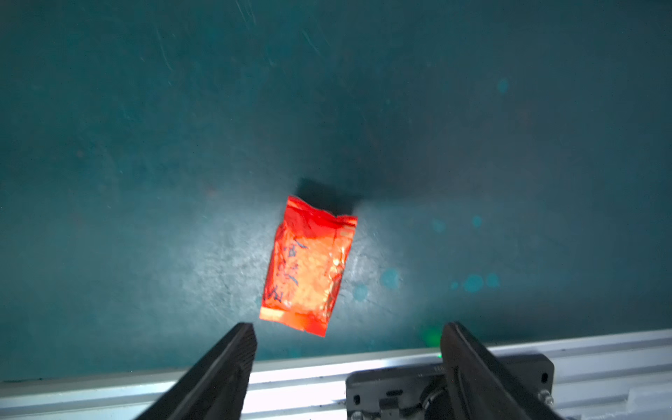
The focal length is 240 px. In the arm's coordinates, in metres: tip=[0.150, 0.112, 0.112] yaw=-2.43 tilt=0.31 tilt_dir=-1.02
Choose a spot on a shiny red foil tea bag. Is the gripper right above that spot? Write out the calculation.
Shiny red foil tea bag: at (313, 235)
Where the gripper would land: (336, 259)
Offset right in the picture ≈ -0.017 m
Offset up in the picture ≈ 0.019 m
Picture right, in the arm's axes = (cos(yaw), sin(yaw)) = (cos(-2.43), sin(-2.43)) = (-0.757, -0.653)
Picture up, in the arm's axes = (-sin(yaw), cos(yaw)) = (0.653, -0.757)
Move = offset right * picture right + offset up * picture up = -0.017 * (-0.757, -0.653) + 0.019 * (0.653, -0.757) = (0.025, -0.003) m
Target = tip + move = (0.150, 0.112) + (0.025, -0.003) = (0.175, 0.109) m
Distance to move = sqrt(0.025^2 + (-0.003)^2) = 0.025 m
Lined up (within 0.02 m)? 0.025 >= 0.02, so no
